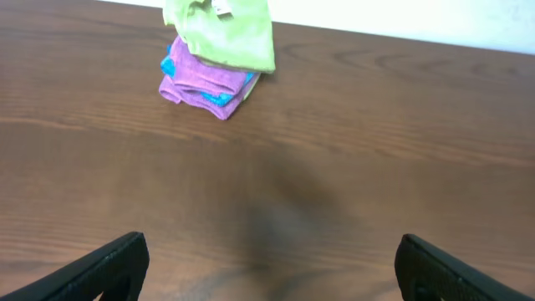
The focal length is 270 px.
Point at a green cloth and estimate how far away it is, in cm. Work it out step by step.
Position in the image: (229, 38)
Edge pixels: (180, 36), (272, 36)
Span in pixels = 272 - 180 = 92 px
Real span ≈ 14.2 cm
Depth = focal length · real span / span in pixels = 270 · 14.2 / 92 = 41.7 cm
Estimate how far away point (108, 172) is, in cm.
37.4
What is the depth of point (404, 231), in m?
0.381
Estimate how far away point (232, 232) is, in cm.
35.0
